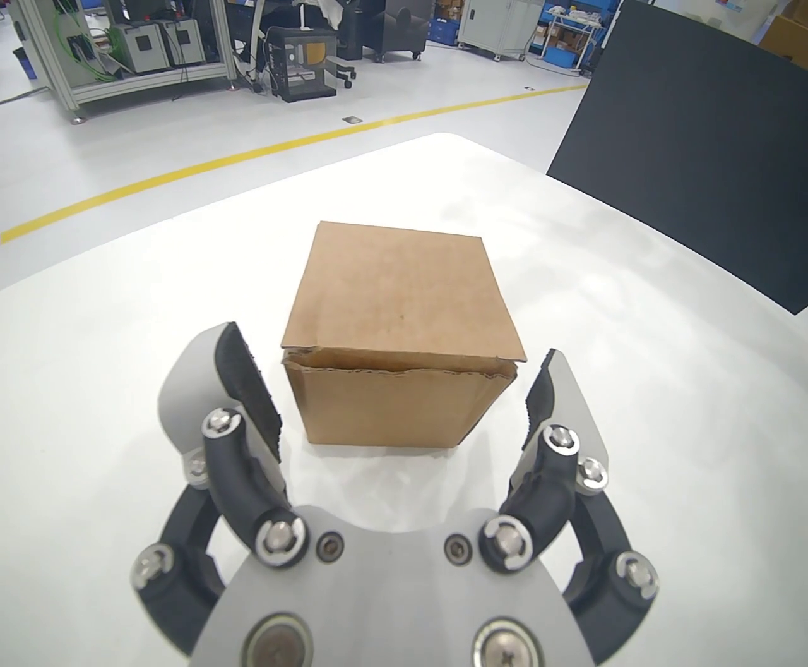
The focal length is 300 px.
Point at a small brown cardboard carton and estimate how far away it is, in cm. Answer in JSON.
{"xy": [402, 343], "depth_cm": 10.0}
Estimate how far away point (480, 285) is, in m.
0.12
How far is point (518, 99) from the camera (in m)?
3.17
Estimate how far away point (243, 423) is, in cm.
7.6
